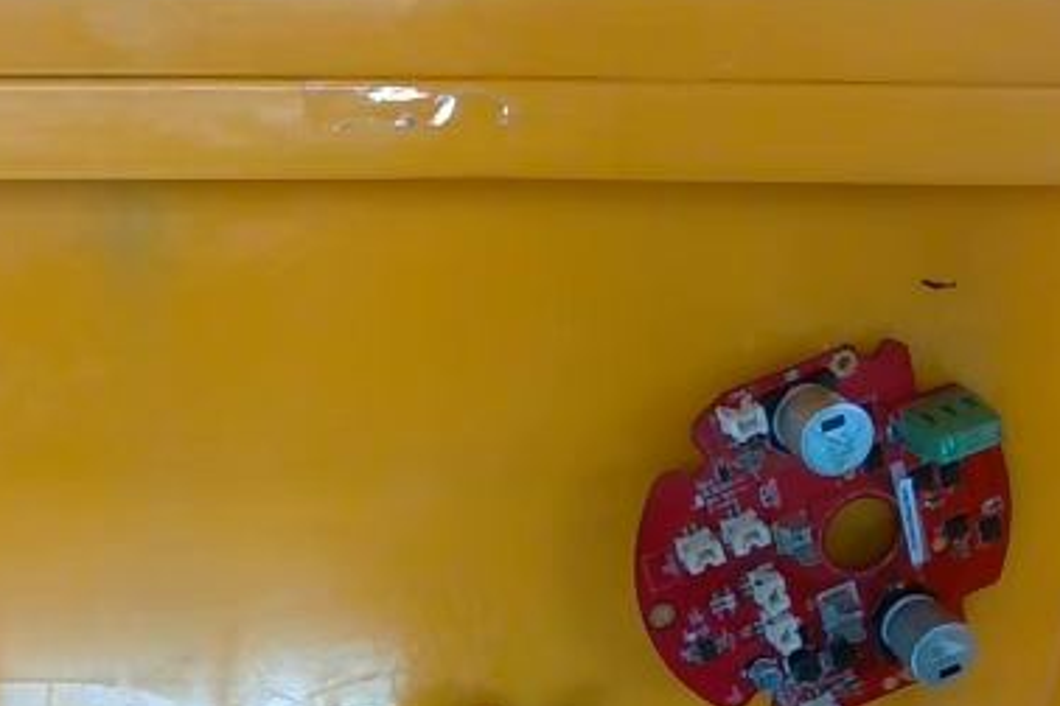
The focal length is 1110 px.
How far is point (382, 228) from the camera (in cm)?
23.6
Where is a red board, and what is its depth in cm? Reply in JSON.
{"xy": [713, 637], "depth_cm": 25.5}
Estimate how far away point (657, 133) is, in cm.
16.6
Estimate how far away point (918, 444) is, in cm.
23.9
